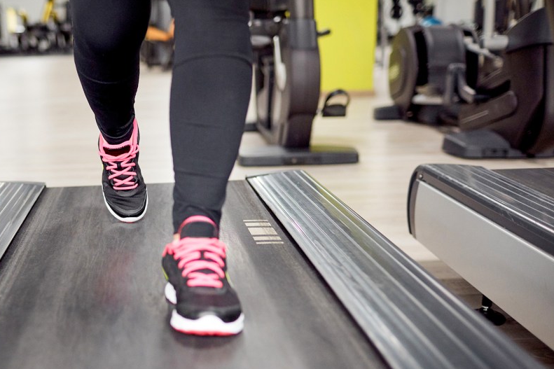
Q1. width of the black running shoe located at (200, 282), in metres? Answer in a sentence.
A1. I'd put it at 0.09m.

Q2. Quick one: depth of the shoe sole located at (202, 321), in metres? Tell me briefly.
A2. Maybe 1.24m.

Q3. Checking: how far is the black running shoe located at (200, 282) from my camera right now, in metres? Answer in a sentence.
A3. The depth is 1.26m.

